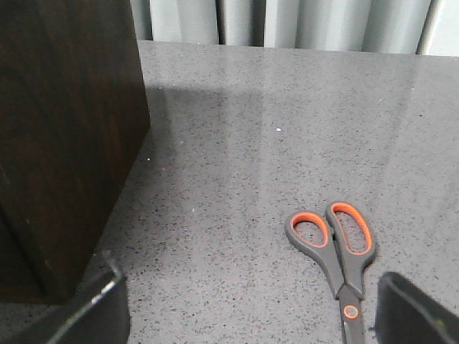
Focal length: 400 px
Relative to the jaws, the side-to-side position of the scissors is 7.3 cm right.
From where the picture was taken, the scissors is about 33.7 cm away.
